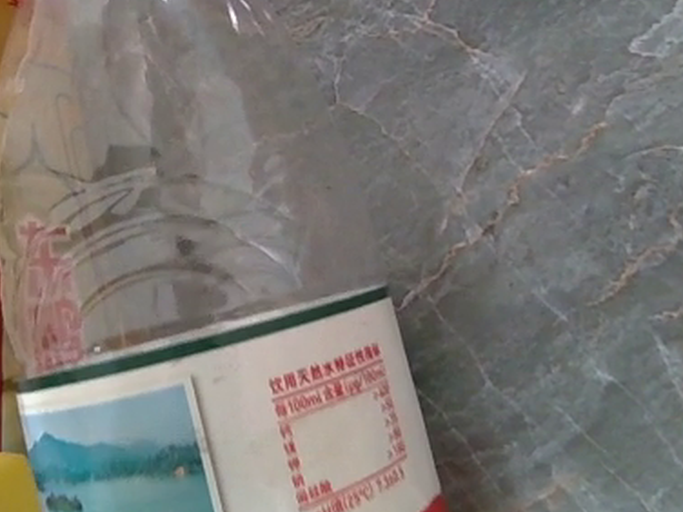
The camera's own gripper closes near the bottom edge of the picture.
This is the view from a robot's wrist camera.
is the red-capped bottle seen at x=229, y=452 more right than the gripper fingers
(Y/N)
N
